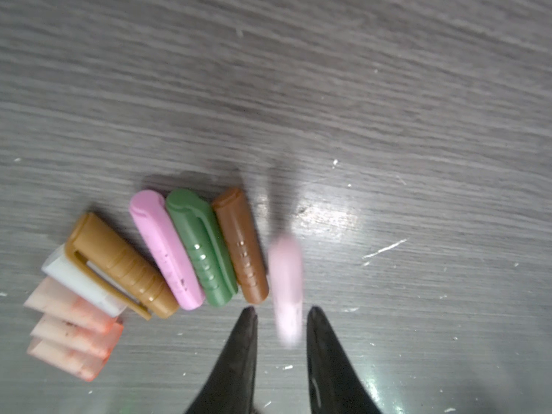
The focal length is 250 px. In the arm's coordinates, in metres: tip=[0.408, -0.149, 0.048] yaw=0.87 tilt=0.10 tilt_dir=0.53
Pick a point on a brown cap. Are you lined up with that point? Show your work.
Brown cap: at (240, 247)
Where the gripper would land: (272, 267)
Gap right in the picture: about -0.013 m
Gap up in the picture: about 0.019 m
Picture right, in the arm's axes = (cos(yaw), sin(yaw)) = (cos(0.87), sin(0.87)) = (0.645, 0.764)
Picture up, in the arm's axes = (-sin(yaw), cos(yaw)) = (-0.764, 0.645)
Move = gap right * picture right + gap up * picture up = -0.013 * (0.645, 0.764) + 0.019 * (-0.764, 0.645) = (-0.023, 0.002) m
Goal = tip + move = (0.408, -0.149) + (-0.023, 0.002) = (0.385, -0.147) m
Length of the move = sqrt((-0.023)^2 + 0.002^2) = 0.023 m
Lined up (within 0.02 m)? 0.023 >= 0.02, so no
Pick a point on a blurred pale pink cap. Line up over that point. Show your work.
Blurred pale pink cap: at (286, 277)
Where the gripper would land: (272, 267)
Gap right in the picture: about 0.007 m
Gap up in the picture: about -0.005 m
Picture right, in the arm's axes = (cos(yaw), sin(yaw)) = (cos(0.87), sin(0.87)) = (0.645, 0.764)
Picture up, in the arm's axes = (-sin(yaw), cos(yaw)) = (-0.764, 0.645)
Move = gap right * picture right + gap up * picture up = 0.007 * (0.645, 0.764) + (-0.005) * (-0.764, 0.645) = (0.008, 0.002) m
Goal = tip + move = (0.408, -0.149) + (0.008, 0.002) = (0.416, -0.147) m
Length of the move = sqrt(0.008^2 + 0.002^2) = 0.008 m
Already lined up (within 0.02 m)? 0.008 < 0.02, so yes
